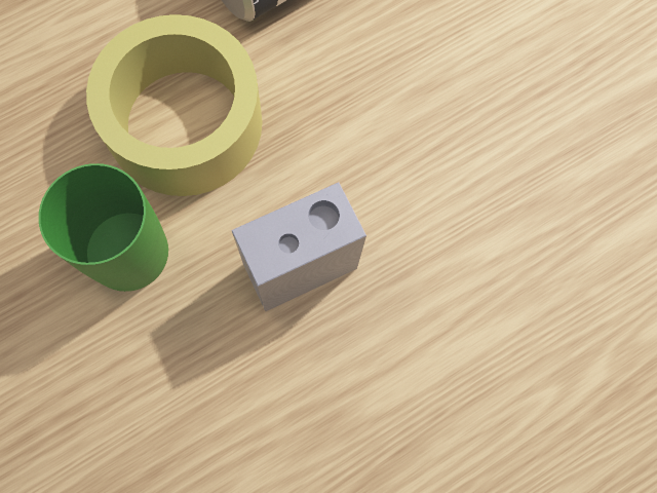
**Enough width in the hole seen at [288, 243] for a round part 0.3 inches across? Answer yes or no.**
yes

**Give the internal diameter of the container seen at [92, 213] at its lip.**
around 2.1 inches

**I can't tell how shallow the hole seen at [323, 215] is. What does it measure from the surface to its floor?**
around 0.4 inches

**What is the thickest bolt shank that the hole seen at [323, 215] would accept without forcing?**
around 0.7 inches

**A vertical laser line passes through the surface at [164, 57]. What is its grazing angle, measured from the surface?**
around 0°

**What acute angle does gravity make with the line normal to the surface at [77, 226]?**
around 88°

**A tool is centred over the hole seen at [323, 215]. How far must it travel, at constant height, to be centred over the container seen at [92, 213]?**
around 4.8 inches

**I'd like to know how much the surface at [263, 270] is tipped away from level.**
around 0°

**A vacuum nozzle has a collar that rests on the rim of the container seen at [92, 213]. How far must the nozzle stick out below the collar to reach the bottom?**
around 3.0 inches

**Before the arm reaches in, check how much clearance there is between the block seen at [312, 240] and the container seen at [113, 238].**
around 1.8 inches

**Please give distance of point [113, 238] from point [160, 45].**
around 5.0 inches

